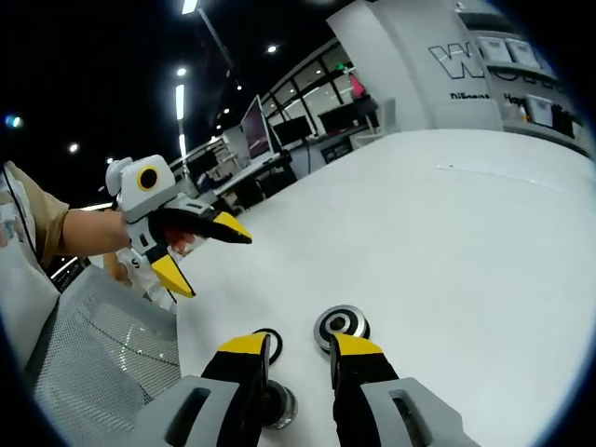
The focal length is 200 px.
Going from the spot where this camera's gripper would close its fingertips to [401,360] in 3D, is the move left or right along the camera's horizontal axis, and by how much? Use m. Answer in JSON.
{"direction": "right", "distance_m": 0.070}

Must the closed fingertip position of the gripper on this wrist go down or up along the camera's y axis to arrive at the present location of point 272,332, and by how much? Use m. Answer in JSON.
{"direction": "down", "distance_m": 0.035}

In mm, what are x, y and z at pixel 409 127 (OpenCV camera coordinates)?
(1035, -1042, 1445)

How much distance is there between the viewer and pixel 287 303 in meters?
0.210

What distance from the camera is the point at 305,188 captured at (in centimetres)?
55.5

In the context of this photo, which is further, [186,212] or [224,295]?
[224,295]

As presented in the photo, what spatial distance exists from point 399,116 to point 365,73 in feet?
1.969

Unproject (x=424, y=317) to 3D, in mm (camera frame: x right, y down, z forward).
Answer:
(101, 65, 128)

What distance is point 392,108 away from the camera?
1426mm

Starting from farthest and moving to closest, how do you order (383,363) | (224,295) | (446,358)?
(224,295)
(446,358)
(383,363)

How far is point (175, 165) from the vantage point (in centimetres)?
377.3

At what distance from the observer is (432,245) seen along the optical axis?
0.607 feet

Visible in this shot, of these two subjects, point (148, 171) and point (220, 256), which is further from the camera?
point (220, 256)

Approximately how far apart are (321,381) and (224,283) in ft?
0.741

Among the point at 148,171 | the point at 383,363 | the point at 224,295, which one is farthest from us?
the point at 224,295

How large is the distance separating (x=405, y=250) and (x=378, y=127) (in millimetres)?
2106

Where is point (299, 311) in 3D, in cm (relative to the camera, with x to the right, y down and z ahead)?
(-0.1, 7.7, 19.3)

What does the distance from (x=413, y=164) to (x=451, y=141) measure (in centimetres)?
28.3

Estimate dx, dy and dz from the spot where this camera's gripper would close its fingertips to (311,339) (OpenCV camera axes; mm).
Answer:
(6, 30, 33)

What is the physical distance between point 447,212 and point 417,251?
9.2 cm

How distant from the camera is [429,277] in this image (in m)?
0.155

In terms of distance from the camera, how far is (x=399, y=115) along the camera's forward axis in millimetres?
1452

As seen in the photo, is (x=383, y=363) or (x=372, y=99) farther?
(x=372, y=99)

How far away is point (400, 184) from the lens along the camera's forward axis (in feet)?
1.113

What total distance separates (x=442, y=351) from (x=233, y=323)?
0.714 feet

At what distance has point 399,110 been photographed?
4.676 ft

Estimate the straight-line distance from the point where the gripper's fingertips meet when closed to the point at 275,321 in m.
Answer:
0.078
